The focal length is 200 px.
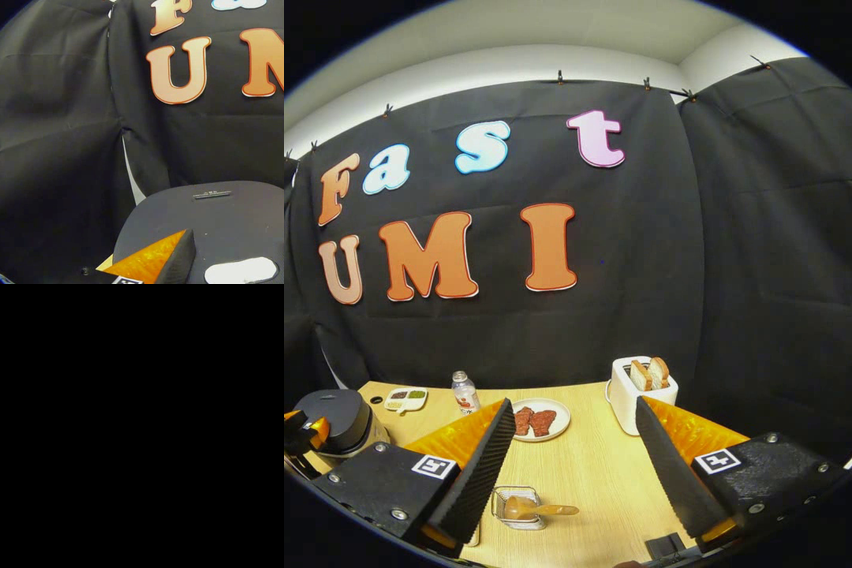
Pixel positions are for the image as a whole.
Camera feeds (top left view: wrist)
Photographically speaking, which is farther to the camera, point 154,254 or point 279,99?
point 279,99

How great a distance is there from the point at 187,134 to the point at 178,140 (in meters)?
0.056

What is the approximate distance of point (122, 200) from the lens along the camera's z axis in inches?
38.56

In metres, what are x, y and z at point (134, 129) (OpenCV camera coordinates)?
(-0.039, -0.071, 0.989)

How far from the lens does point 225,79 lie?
0.627m

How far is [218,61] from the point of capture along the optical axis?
629 mm

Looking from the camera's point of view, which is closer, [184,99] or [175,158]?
[184,99]

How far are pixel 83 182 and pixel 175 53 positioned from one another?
2.341 feet

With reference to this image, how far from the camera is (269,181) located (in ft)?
1.908

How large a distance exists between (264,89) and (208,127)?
0.268m

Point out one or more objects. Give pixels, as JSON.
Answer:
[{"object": "rice cooker", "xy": [230, 228]}]

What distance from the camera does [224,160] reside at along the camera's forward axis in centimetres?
69.5

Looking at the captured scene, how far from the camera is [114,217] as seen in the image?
919mm

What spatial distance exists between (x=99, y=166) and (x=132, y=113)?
0.332 meters

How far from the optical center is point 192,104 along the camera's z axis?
2.416 ft

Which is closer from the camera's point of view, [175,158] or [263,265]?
[263,265]

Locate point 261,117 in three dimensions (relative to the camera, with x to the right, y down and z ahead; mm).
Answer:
(404, -107, 563)

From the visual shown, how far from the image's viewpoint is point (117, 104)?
993 mm
